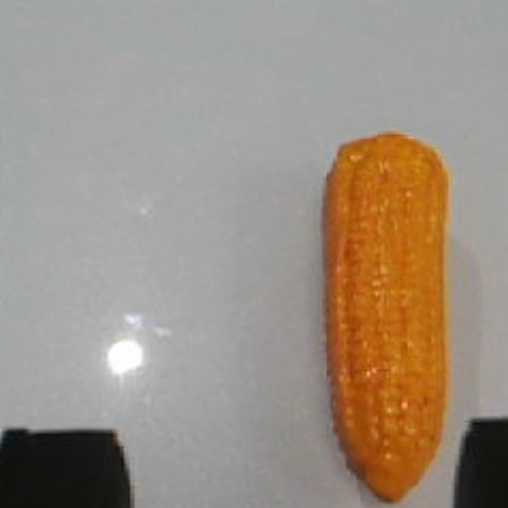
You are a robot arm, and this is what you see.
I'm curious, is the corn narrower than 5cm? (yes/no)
Yes.
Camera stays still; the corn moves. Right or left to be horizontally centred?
left
